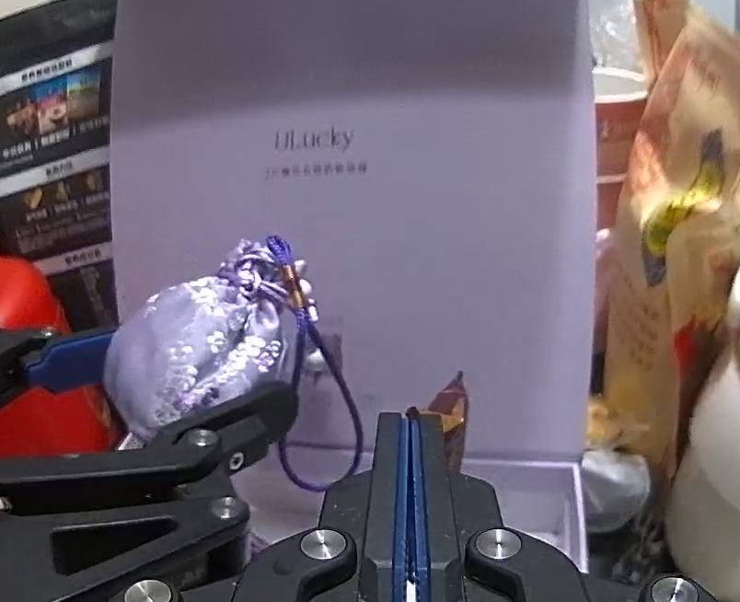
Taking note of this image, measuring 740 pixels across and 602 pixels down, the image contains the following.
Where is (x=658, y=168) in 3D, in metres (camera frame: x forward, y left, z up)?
(0.205, -0.117, 0.053)

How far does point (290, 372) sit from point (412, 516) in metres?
0.09

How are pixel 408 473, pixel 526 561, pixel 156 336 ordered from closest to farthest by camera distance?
pixel 526 561, pixel 408 473, pixel 156 336

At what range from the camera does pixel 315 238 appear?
0.23 metres

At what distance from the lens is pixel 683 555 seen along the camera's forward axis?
0.20m

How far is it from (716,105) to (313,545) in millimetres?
180

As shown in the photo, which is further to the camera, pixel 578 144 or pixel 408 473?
pixel 578 144

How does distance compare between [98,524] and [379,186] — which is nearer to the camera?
[98,524]

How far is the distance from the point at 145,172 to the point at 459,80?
149 mm

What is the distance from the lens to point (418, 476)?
105 mm

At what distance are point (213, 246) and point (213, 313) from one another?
3.08 inches

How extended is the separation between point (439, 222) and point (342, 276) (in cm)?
4.5

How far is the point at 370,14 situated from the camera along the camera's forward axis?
0.21 metres

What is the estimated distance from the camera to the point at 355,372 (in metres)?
0.24

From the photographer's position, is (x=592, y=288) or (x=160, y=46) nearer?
(x=592, y=288)

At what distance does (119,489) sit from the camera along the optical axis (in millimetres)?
113

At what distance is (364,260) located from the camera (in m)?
0.23

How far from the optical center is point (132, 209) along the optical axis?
10.00 inches

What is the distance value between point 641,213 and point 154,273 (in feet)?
0.71

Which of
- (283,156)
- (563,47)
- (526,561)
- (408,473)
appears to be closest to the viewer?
(526,561)

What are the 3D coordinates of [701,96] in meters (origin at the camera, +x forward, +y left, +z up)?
(0.167, -0.117, 0.073)

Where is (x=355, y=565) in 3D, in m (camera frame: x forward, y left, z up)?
(0.082, 0.003, -0.041)

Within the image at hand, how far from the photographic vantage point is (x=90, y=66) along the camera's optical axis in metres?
0.25
